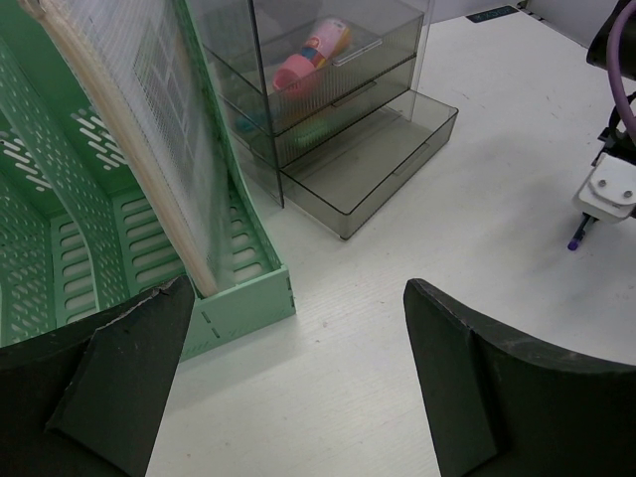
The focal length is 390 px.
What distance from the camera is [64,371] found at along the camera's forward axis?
0.075 m

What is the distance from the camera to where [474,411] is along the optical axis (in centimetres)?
8.6

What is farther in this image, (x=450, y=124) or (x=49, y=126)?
(x=450, y=124)

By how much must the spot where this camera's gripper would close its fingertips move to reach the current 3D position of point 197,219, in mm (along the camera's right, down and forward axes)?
(-82, -35, 150)

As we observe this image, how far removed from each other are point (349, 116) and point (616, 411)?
472mm

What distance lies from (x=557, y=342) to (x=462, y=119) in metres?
0.350

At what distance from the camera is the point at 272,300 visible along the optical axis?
374mm

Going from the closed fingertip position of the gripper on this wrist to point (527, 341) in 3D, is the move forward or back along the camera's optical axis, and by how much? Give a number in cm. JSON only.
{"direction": "back", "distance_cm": 6.4}

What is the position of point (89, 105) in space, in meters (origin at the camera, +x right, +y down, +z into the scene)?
(-0.239, -0.148, 0.418)

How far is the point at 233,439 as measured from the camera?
1.136 ft

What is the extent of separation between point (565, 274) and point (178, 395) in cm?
42.6

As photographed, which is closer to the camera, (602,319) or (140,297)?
(140,297)

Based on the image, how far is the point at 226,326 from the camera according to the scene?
37.3cm

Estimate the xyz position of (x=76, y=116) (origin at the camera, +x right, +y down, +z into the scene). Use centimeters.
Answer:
(-25.4, -13.6, 41.9)

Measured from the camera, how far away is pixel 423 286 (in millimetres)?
130

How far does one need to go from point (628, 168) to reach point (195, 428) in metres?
0.437

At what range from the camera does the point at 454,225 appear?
472mm

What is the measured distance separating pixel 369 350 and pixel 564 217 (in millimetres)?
298

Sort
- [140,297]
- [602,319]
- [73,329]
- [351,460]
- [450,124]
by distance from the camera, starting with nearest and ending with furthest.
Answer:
[73,329] < [140,297] < [351,460] < [602,319] < [450,124]

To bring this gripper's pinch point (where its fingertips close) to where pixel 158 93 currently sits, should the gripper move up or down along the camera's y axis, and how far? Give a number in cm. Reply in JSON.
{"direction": "up", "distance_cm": 10.8}

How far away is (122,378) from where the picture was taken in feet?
0.320

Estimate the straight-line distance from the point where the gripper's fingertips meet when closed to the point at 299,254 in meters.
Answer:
0.310

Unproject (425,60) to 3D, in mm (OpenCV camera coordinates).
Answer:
(206, -325, 692)

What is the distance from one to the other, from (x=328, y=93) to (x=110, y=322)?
0.389 metres

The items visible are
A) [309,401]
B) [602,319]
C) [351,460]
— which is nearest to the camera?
[351,460]

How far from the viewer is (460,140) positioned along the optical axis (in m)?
0.561

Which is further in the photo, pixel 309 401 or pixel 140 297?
pixel 309 401
